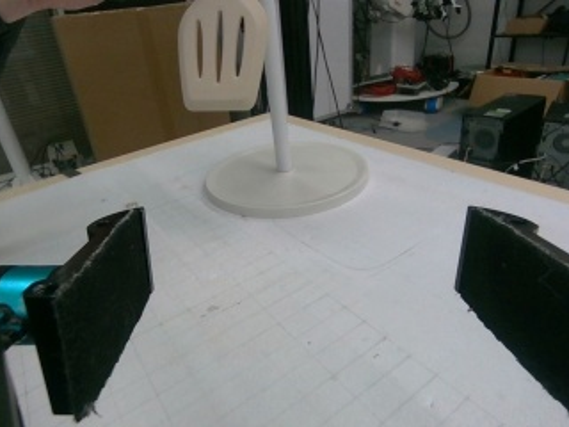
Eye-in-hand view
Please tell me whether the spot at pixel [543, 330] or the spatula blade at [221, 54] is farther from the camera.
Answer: The spatula blade at [221, 54]
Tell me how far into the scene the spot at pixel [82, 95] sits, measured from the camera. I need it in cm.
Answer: 160.0cm
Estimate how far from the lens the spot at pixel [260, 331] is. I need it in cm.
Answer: 28.0cm
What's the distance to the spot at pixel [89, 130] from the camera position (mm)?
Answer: 1665mm
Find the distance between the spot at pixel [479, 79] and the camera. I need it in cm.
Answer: 248.3cm
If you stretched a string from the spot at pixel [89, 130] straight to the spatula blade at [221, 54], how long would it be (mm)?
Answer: 1608mm
